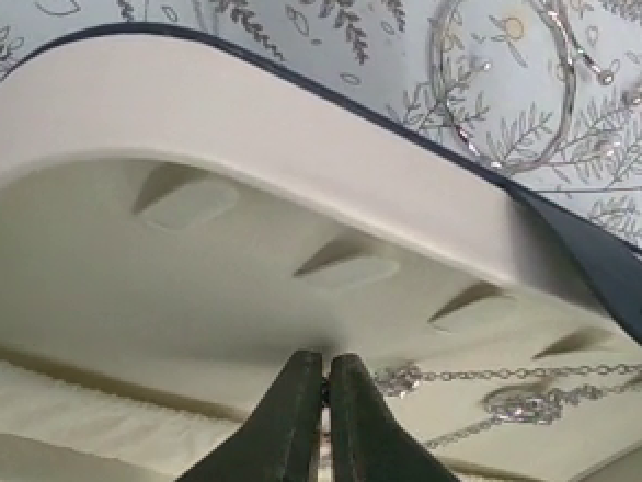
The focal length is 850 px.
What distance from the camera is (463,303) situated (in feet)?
0.45

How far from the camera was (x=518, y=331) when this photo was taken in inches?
5.72

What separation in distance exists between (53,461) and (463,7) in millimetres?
194

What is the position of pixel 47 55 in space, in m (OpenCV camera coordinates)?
(-0.032, -0.021, 0.100)

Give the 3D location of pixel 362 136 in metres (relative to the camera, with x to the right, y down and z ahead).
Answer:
(0.005, -0.013, 0.108)

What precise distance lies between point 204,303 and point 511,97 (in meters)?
0.19

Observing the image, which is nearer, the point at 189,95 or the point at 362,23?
the point at 189,95

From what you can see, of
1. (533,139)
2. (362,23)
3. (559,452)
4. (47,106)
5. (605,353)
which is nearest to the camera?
(47,106)

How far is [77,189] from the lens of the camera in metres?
0.11

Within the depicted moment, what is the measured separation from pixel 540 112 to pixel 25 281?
0.22 metres

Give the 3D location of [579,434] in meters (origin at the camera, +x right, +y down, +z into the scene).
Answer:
(0.056, 0.042, 0.183)

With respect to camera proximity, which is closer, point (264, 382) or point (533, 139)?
point (264, 382)

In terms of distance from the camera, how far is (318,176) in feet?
0.33

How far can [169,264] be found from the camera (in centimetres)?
12.4

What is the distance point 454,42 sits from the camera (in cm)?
27.9

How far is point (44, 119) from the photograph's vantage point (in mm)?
94

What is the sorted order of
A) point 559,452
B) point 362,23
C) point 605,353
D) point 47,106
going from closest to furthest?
point 47,106 → point 605,353 → point 559,452 → point 362,23

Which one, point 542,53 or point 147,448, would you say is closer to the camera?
point 147,448

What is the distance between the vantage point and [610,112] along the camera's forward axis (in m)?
0.32

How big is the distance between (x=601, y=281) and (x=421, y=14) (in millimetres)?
185

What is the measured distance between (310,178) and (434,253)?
0.02 metres

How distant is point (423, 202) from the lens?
0.11m

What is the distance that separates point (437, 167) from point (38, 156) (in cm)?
5.2
